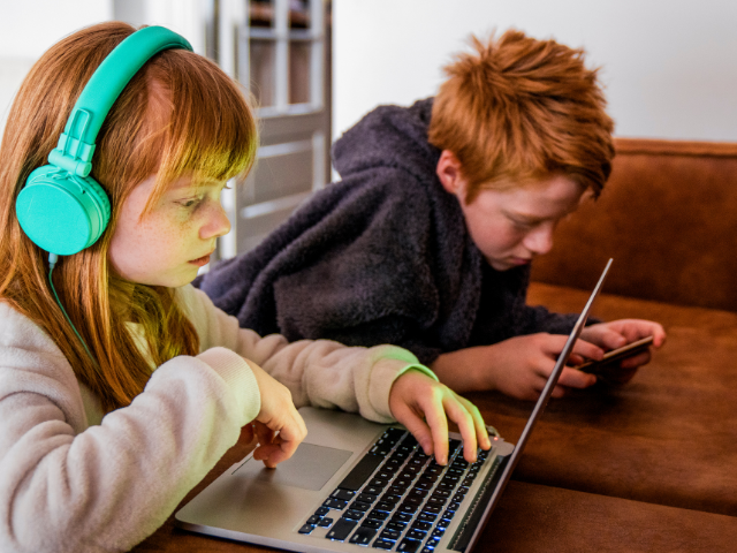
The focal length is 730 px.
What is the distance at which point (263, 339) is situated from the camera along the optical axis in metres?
0.95

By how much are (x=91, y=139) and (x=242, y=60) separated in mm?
2545

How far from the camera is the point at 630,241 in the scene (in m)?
1.61

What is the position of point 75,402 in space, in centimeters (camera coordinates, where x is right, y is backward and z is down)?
(-23, -58, 10)

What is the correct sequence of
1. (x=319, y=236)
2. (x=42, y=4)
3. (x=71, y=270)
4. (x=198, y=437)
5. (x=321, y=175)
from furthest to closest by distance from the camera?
(x=321, y=175), (x=42, y=4), (x=319, y=236), (x=71, y=270), (x=198, y=437)

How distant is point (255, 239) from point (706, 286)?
2103 millimetres

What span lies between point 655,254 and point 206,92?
1.23 meters

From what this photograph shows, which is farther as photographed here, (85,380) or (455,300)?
(455,300)

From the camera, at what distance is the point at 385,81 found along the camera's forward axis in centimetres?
205

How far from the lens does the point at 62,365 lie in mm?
590

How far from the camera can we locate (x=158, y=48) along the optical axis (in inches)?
24.5

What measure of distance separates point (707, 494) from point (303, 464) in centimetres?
41

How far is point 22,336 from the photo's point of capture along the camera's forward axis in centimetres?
57

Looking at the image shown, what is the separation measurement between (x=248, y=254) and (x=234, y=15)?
77.9 inches

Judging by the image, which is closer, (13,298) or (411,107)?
(13,298)

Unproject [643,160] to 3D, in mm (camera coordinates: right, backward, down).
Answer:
(596, -1579, -251)

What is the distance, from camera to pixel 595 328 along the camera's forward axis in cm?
110

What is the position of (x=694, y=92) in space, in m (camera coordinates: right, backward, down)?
(0.79, -1.77, -0.45)

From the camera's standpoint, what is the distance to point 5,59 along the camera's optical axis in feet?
5.96

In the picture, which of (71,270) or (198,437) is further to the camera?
(71,270)

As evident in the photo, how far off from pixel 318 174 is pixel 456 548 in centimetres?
331

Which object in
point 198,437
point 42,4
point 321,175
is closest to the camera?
point 198,437

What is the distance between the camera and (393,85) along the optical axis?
2041mm
